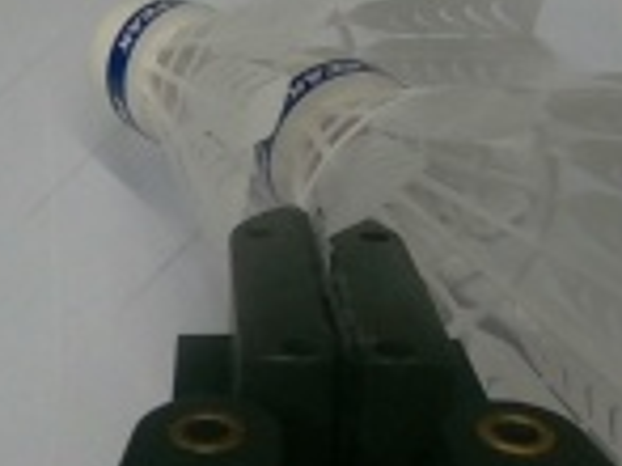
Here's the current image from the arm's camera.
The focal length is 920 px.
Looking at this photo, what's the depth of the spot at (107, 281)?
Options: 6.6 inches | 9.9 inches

6.6 inches

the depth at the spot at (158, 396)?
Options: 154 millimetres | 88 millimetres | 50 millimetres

154 millimetres

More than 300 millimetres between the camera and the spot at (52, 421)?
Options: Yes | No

No

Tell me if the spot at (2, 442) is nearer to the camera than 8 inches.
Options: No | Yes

Yes

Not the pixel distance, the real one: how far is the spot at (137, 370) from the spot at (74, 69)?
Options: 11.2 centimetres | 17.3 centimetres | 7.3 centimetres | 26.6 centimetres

7.3 centimetres

